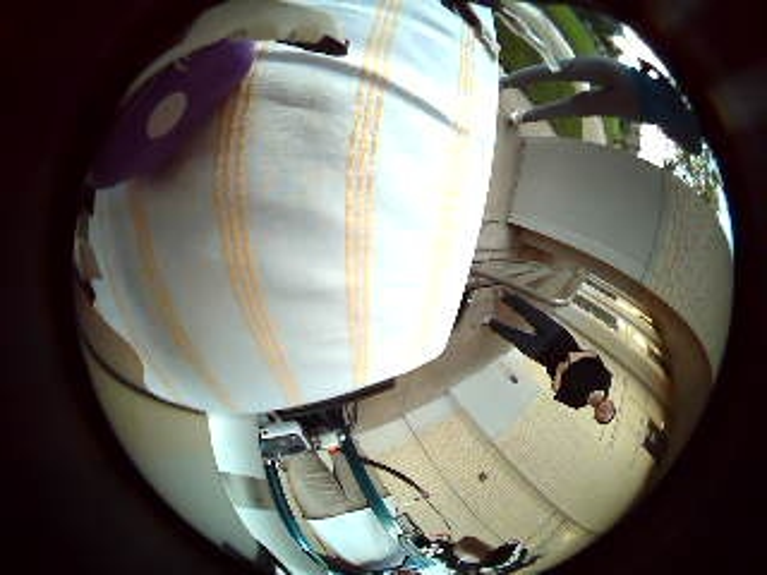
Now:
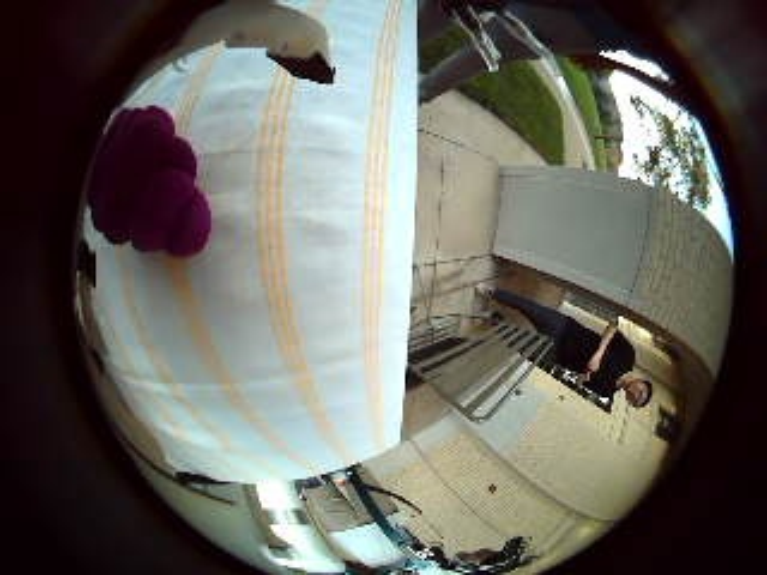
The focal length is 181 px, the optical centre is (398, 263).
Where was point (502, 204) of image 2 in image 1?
[521, 172]
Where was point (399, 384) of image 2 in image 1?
[492, 134]
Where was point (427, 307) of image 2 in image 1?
hidden
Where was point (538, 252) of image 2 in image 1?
[555, 221]
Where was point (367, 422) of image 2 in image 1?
[440, 205]
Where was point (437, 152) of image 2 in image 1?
hidden
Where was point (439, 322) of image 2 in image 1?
hidden
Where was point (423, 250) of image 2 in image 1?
hidden
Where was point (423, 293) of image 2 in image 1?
hidden
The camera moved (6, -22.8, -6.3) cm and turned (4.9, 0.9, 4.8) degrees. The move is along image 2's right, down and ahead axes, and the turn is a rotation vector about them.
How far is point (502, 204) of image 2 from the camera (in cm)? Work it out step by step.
Same point in image 1: (521, 172)
Lens distortion: too large to triangulate
Depth: about 132.6 cm
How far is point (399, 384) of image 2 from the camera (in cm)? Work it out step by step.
Same point in image 1: (492, 134)
Lens distortion: too large to triangulate
Depth: about 18.0 cm
